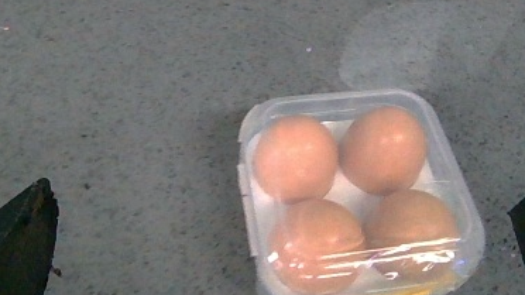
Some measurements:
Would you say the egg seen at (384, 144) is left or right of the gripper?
right
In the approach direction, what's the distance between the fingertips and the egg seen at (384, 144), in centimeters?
Approx. 14.1 cm.
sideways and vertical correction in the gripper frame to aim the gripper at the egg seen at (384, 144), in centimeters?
Right 6.3 cm / down 9.0 cm.
